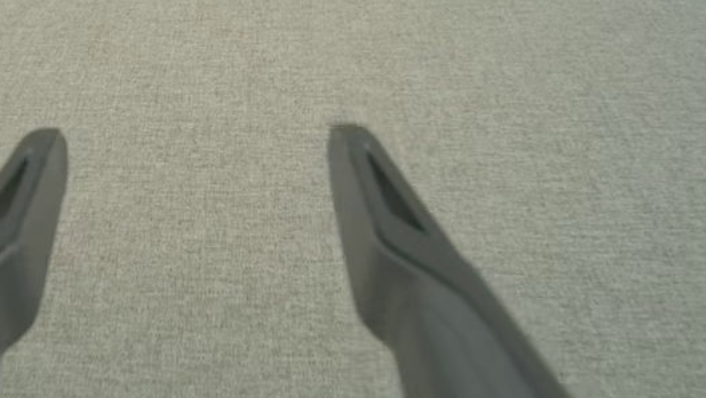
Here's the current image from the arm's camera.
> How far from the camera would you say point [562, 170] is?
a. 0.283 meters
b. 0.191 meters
a
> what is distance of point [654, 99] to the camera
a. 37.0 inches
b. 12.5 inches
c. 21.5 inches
b
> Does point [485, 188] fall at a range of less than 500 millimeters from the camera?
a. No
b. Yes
b
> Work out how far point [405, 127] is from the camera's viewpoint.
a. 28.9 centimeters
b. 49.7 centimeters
a
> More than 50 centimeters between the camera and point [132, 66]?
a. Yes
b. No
b
